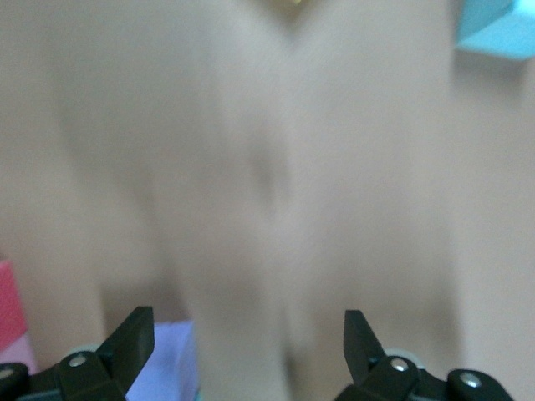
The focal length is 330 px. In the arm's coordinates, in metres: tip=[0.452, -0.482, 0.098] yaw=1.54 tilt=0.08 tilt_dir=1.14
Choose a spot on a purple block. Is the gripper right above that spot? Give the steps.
Purple block: pixel (168, 378)
Spot straight below the gripper: (248, 264)
Offset right in the picture: about -0.055 m
Offset up in the picture: about -0.058 m
Picture right, in the arm's axes = (cos(yaw), sin(yaw)) = (cos(1.54), sin(1.54)) = (0.031, 1.000)
Picture up, in the arm's axes = (-sin(yaw), cos(yaw)) = (-1.000, 0.031)
Move = offset right * picture right + offset up * picture up = -0.055 * (0.031, 1.000) + (-0.058) * (-1.000, 0.031) = (0.056, -0.057) m
Target = tip + move = (0.452, -0.482) + (0.056, -0.057) = (0.508, -0.539) m
Length of the move = sqrt(0.056^2 + (-0.057)^2) = 0.080 m
Lined up (within 0.02 m)? 0.080 >= 0.02, so no
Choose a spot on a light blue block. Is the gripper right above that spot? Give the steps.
Light blue block: pixel (495, 27)
Spot straight below the gripper: (248, 264)
Offset right in the picture: about 0.174 m
Offset up in the picture: about 0.172 m
Picture right, in the arm's axes = (cos(yaw), sin(yaw)) = (cos(1.54), sin(1.54)) = (0.031, 1.000)
Picture up, in the arm's axes = (-sin(yaw), cos(yaw)) = (-1.000, 0.031)
Move = offset right * picture right + offset up * picture up = 0.174 * (0.031, 1.000) + 0.172 * (-1.000, 0.031) = (-0.167, 0.179) m
Target = tip + move = (0.452, -0.482) + (-0.167, 0.179) = (0.285, -0.303) m
Length of the move = sqrt((-0.167)^2 + 0.179^2) = 0.245 m
Lined up (within 0.02 m)? 0.245 >= 0.02, so no
